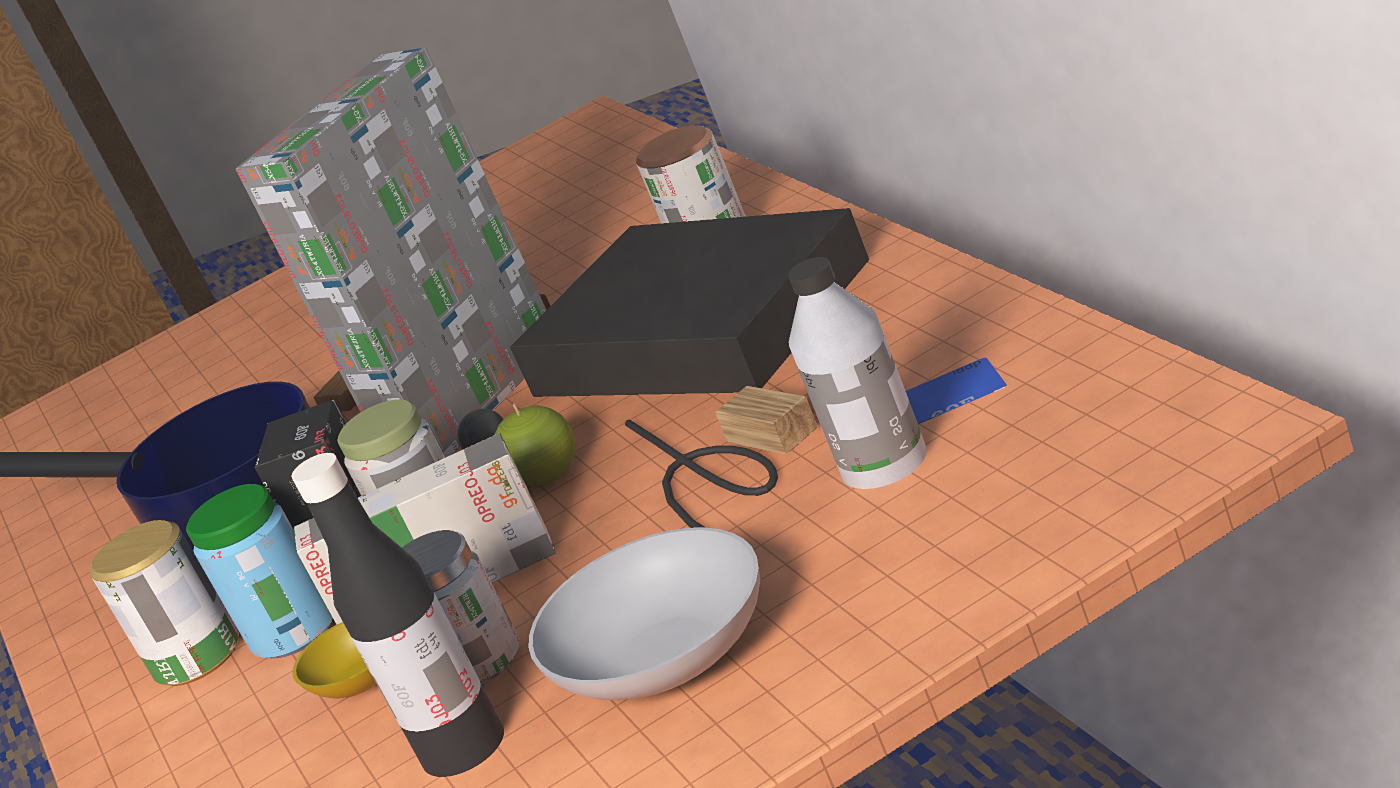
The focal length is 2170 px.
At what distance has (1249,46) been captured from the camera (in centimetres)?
150.4

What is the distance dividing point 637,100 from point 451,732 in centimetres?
372.0

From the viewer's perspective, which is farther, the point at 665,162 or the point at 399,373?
the point at 665,162

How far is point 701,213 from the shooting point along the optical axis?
194.9 centimetres

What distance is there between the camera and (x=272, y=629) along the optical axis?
5.325 ft

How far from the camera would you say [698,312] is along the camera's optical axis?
1769 millimetres

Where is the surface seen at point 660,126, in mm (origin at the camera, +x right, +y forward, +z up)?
(-43, 2334, 288)

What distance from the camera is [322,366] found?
2105 mm

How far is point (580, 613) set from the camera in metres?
1.493

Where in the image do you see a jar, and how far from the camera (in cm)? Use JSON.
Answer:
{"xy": [258, 571], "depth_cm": 160.2}

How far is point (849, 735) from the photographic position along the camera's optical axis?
1.309 meters

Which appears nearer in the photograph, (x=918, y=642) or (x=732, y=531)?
(x=918, y=642)

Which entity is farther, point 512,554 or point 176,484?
point 176,484

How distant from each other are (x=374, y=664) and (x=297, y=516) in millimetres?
307

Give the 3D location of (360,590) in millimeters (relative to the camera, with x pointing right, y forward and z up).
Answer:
(-213, 1361, -123)

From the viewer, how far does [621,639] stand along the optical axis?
1.483 metres

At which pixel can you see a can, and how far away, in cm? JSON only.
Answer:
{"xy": [165, 602], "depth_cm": 162.7}

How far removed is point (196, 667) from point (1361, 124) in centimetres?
93.5

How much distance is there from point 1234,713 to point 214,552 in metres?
1.047
